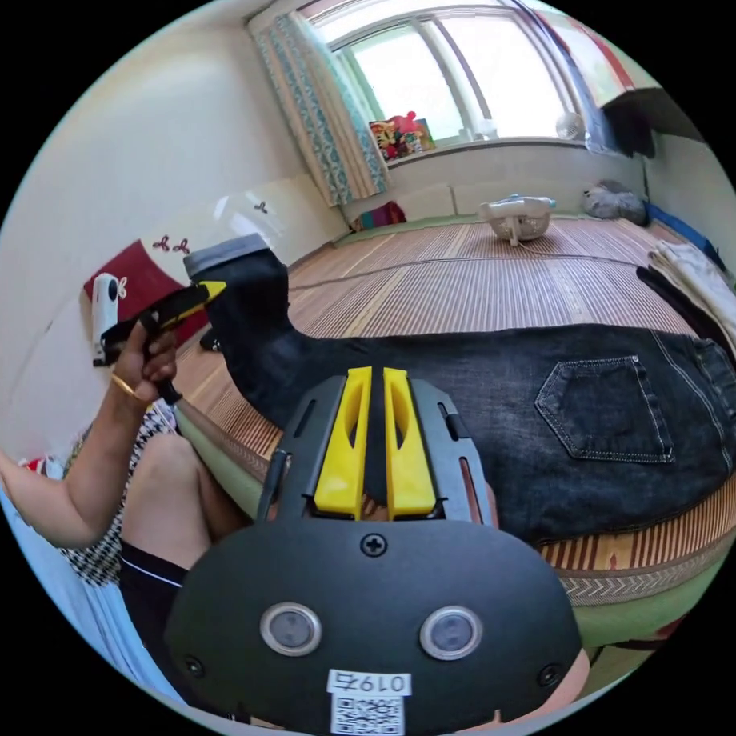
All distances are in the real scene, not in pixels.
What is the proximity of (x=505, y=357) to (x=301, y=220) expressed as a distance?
2358 mm

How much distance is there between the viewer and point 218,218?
4.329 ft

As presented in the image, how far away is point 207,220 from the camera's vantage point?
1.25 meters

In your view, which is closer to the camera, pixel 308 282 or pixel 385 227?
pixel 308 282

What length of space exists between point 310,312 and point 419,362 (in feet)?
2.13

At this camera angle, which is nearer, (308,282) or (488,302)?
(488,302)

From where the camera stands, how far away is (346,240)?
7.287ft

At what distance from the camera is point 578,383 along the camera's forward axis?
0.27 m

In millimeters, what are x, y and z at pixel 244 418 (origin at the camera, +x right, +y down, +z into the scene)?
(-353, 142, 579)

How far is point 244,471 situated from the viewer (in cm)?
46.4

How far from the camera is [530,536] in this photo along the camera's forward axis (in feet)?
0.54

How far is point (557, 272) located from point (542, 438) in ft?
2.12

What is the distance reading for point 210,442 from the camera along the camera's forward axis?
57.6cm

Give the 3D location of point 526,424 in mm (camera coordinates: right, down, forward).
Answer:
(237, 83, 280)

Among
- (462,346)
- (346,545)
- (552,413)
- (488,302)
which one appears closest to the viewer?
(346,545)

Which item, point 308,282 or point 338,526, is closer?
point 338,526

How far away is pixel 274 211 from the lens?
171.7 centimetres

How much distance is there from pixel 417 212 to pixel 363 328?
7.161ft

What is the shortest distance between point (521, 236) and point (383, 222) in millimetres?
1850

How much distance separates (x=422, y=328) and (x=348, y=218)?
258.8 cm

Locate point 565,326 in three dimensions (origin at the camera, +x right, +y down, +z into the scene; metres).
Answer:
(0.397, -0.087, 0.345)

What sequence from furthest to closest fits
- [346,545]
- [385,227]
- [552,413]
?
[385,227], [552,413], [346,545]

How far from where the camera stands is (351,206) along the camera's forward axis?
7.621ft
